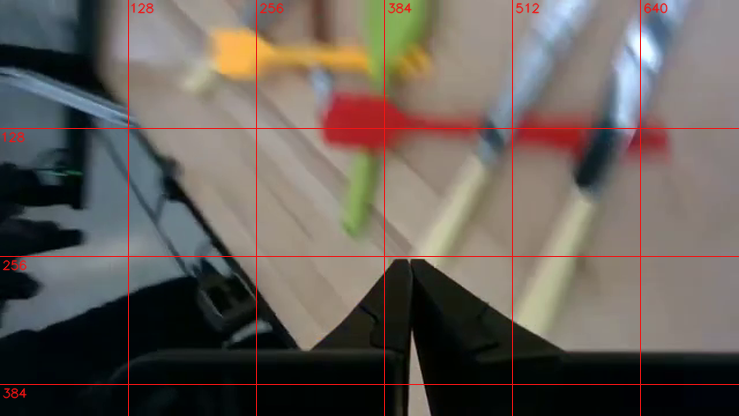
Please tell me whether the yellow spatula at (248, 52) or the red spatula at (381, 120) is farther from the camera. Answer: The yellow spatula is deeper.
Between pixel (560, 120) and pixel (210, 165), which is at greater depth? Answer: Pixel (210, 165), by depth.
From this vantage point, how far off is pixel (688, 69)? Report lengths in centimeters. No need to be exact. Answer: It's about 18 cm away.
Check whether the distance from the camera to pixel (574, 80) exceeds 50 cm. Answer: no
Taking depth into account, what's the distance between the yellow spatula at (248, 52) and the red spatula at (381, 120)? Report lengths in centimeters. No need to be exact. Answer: Around 15 cm, point to point.
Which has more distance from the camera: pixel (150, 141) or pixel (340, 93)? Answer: I think pixel (150, 141).
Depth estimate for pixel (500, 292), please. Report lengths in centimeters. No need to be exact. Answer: The depth is 25 cm.
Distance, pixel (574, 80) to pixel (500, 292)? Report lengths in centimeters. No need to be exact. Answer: My estimate is 14 cm.
